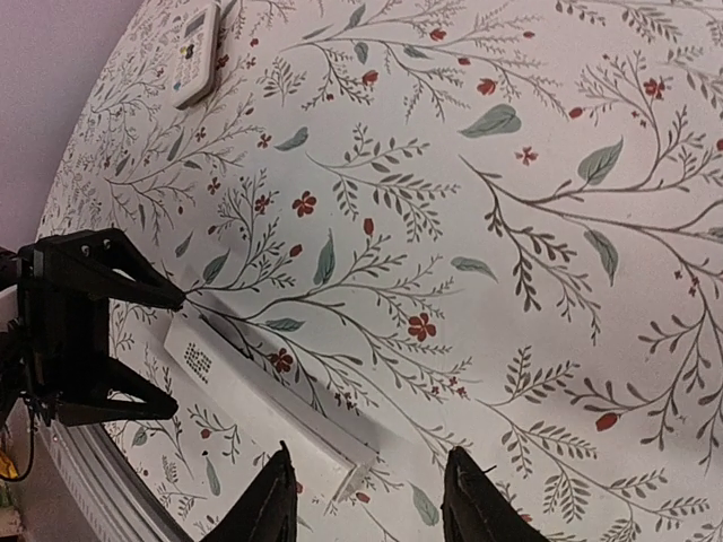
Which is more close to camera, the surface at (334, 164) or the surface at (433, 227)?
The surface at (433, 227) is closer.
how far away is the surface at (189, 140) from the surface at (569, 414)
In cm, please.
It's about 34.6 centimetres.
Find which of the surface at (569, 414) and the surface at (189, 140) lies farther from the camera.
It would be the surface at (189, 140).
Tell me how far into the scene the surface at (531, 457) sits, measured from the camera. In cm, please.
15.3 centimetres, roughly.
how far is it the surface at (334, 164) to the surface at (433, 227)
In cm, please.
My estimate is 7.6 centimetres.
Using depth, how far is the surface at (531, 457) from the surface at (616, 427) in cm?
Around 4.2 centimetres.
